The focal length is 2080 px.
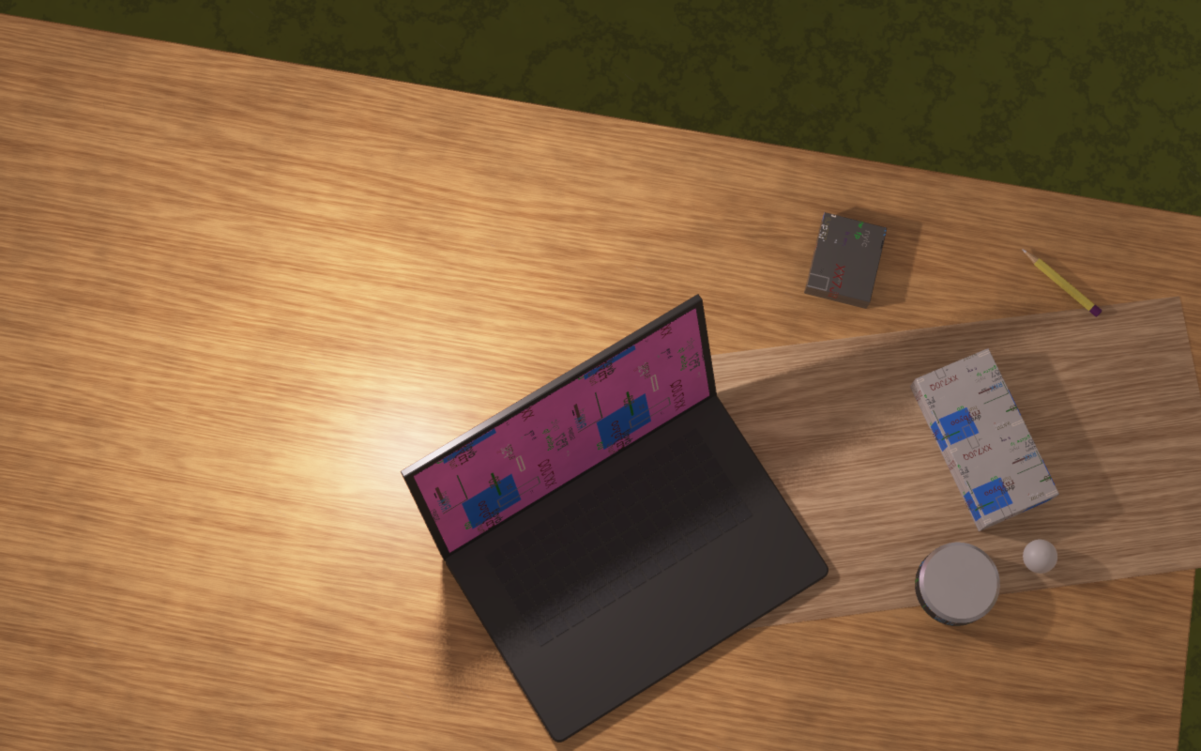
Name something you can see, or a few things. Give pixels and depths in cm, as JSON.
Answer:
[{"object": "ball", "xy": [1040, 556], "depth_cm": 217.4}, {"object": "can", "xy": [957, 584], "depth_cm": 216.5}]

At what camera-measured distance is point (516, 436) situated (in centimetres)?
205.3

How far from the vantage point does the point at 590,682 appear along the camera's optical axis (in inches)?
84.70

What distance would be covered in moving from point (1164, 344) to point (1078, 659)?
14.26 inches

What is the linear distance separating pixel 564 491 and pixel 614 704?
0.230 m

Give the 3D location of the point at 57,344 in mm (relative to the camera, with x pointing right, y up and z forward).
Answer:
(-584, 34, 2232)

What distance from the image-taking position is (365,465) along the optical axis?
7.255 ft

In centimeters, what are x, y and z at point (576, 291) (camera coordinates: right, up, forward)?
(-2.6, 9.2, 226.4)

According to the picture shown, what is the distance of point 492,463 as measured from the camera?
6.787 ft

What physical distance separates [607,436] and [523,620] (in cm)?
21.1

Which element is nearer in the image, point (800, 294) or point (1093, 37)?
point (800, 294)

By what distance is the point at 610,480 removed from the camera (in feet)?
7.223

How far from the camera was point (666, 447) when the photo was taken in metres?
2.212

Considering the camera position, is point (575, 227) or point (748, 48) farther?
point (748, 48)

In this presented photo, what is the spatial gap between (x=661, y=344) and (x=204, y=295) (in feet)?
1.725

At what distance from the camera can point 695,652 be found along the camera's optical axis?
7.094 feet

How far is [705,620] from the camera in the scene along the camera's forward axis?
2170mm
